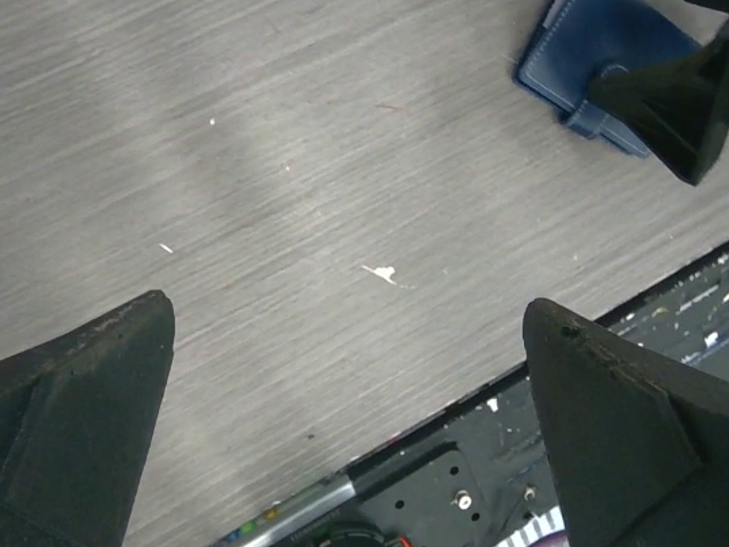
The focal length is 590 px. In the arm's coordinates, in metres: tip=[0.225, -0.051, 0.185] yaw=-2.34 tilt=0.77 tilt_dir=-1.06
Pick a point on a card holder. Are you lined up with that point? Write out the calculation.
Card holder: pixel (602, 37)
Where the gripper would land if lowered straight down: (264, 219)
Error right in the image ≈ 0.193 m
Error up in the image ≈ 0.102 m
Image right, in the arm's axes = (cos(yaw), sin(yaw)) = (cos(-2.34), sin(-2.34)) = (-0.696, -0.718)
Image up, in the arm's axes = (-sin(yaw), cos(yaw)) = (0.718, -0.696)
Move = error right × image right + error up × image up = 0.193 × (-0.696, -0.718) + 0.102 × (0.718, -0.696) = (-0.061, -0.210) m
New position = tip + move = (0.225, -0.051) + (-0.061, -0.210) = (0.164, -0.261) m
Distance to move = √((-0.061)² + (-0.210)²) = 0.219 m
Lined up (within 0.02 m)? 0.219 ≥ 0.02, so no
